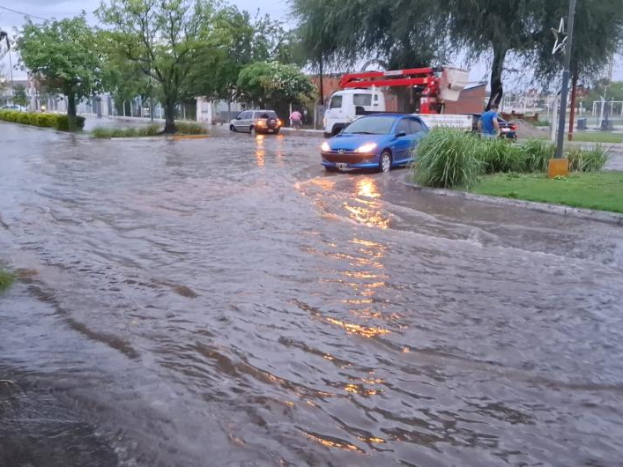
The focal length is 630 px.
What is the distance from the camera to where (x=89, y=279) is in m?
6.96

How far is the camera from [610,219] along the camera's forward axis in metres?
9.97

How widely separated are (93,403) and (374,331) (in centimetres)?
232

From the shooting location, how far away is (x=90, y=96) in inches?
1730

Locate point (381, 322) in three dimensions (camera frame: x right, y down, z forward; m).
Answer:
(0.63, 0.79, 5.57)

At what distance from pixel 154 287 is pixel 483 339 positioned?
11.2 feet

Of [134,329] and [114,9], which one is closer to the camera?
[134,329]

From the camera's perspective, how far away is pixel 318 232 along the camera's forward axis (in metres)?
9.27

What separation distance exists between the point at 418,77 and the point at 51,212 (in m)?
18.6

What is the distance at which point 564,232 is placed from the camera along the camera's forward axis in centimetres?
937

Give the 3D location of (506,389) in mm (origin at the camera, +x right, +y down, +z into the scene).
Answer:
(1347, 1082, 4326)

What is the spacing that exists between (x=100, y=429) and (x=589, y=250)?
6704 mm

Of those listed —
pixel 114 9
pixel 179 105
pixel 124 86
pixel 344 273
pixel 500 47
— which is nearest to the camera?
pixel 344 273

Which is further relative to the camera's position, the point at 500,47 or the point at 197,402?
the point at 500,47

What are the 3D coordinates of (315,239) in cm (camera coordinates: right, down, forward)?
(5, 8, 882)

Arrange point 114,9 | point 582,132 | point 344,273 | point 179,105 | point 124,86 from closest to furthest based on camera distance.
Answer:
point 344,273
point 114,9
point 582,132
point 124,86
point 179,105

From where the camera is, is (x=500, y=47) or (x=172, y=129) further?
(x=172, y=129)

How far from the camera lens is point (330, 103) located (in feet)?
95.6

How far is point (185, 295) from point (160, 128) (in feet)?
117

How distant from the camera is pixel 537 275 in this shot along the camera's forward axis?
7.08 meters

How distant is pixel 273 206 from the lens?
1144 cm

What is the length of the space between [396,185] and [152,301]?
8.78m

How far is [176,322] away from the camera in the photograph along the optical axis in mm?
5606
